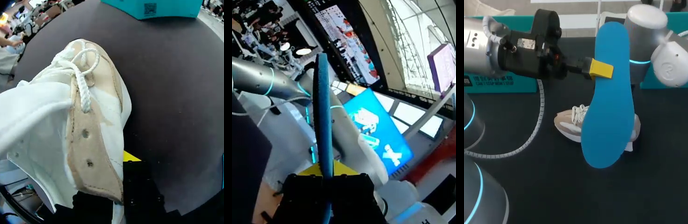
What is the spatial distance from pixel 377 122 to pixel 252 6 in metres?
6.34

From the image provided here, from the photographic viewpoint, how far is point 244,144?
621 millimetres

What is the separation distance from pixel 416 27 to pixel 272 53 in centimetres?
578.7

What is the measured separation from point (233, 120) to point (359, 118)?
50.73 inches

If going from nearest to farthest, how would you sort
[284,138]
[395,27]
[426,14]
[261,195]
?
[261,195] < [284,138] < [426,14] < [395,27]

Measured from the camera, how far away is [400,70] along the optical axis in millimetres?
6147

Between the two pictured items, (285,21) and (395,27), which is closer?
(395,27)

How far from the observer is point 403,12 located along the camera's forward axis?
4.63 m

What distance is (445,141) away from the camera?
6.698 feet

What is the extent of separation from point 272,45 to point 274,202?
3980 millimetres

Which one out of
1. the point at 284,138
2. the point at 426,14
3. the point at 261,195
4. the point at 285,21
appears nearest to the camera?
the point at 261,195

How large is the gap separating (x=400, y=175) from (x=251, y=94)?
8.499 feet

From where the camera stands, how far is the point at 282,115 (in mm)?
3382

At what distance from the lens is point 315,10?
5624mm

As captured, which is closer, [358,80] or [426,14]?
[426,14]

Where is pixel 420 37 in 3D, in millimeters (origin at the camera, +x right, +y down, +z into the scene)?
(3403, -3142, 4720)

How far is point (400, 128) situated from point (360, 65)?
488.2 cm

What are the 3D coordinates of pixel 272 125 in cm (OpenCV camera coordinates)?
(-158.4, 31.4, 281.2)

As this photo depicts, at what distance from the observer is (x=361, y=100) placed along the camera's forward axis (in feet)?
5.37

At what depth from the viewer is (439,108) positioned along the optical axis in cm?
185.1

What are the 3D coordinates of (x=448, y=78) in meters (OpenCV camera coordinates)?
(1.777, -0.525, 1.795)

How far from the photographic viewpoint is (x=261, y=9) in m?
2.67

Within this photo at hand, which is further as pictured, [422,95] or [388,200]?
[422,95]
